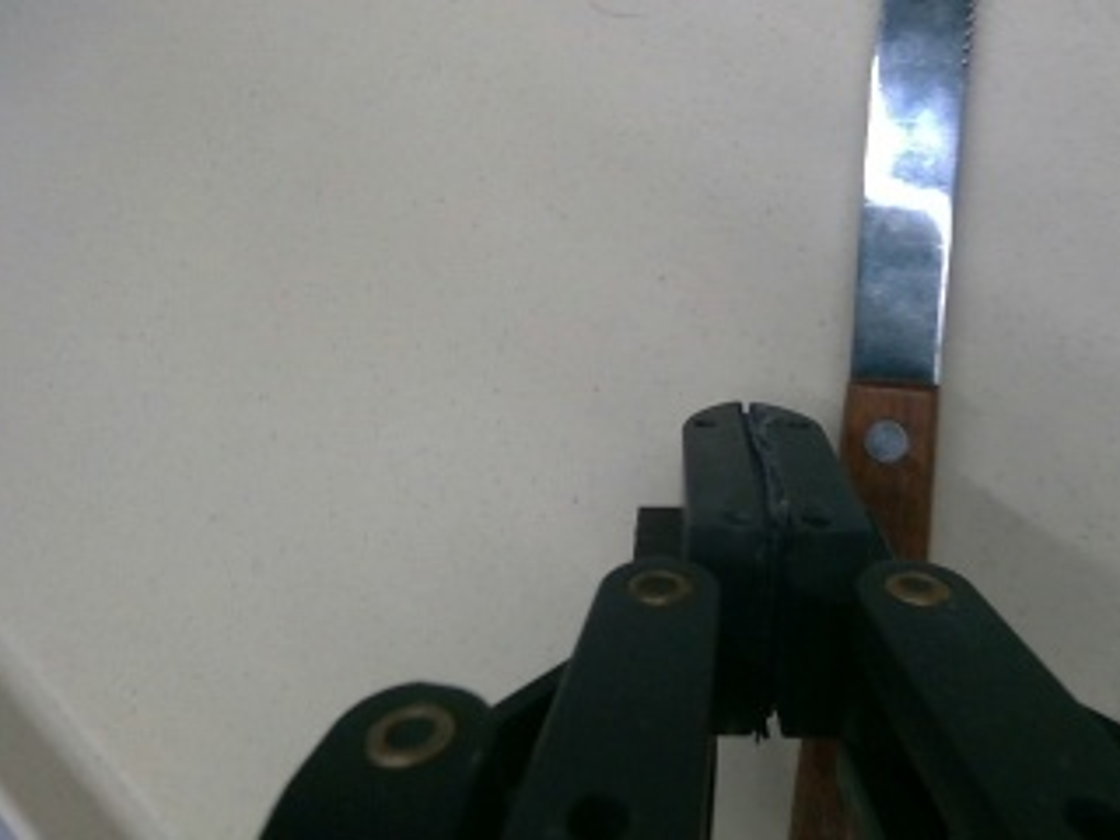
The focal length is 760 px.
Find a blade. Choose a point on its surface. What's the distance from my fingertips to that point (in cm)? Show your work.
Where the fingertips would meet: at (740, 477), depth ≈ 11.2 cm
Blade: at (915, 96), depth ≈ 12.6 cm
Ahead = object depth - fingertip depth = 12.6 - 11.2 = 1.4 cm
Right of the fingertips ≈ 3.0 cm
Down from the fingertips ≈ -6.3 cm
Distance = √(ahead² + right² + down²) = √(1.4² + 3.0² + (-6.3)²) = 7.1 cm
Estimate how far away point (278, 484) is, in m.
0.146
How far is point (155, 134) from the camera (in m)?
0.172
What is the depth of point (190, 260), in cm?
16.2
